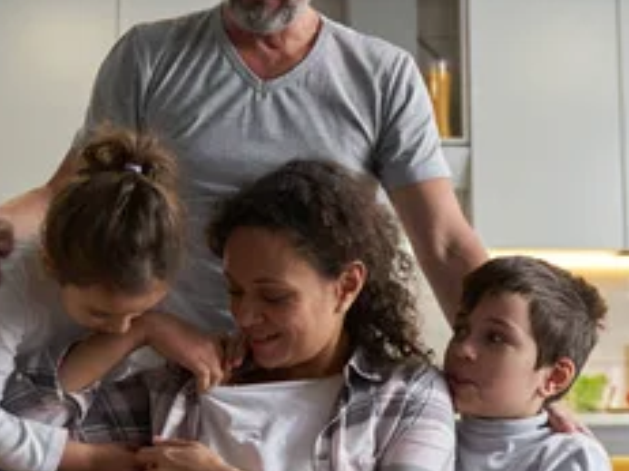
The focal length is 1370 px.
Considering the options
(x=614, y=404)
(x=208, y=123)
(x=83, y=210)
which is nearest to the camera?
(x=83, y=210)

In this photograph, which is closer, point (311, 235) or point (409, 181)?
point (311, 235)

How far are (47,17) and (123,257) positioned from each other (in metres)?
3.26

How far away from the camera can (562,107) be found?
4.79 metres

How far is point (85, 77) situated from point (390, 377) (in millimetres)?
3215

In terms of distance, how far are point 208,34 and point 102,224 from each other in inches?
19.7

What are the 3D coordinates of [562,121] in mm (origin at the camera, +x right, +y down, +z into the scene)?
(865, -399, 4775)

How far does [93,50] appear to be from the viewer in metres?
4.75

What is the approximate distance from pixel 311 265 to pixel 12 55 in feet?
10.7

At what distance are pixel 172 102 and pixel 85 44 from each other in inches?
112

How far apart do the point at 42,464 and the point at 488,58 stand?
133 inches

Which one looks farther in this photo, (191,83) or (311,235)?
(191,83)

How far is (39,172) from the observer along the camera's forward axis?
469 centimetres

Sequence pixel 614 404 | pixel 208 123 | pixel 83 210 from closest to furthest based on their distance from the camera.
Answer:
pixel 83 210 → pixel 208 123 → pixel 614 404

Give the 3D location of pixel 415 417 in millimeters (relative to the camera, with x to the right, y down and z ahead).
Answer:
(124, 225, 1682)

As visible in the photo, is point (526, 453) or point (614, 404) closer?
point (526, 453)

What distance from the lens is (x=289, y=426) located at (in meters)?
1.70

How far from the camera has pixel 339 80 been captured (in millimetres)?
2023

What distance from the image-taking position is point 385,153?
6.75 feet

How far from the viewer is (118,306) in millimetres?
1703

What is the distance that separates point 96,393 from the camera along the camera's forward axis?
5.99 ft

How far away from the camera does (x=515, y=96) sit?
188 inches

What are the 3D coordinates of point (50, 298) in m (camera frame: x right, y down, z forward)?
(-0.33, 0.08, 1.76)
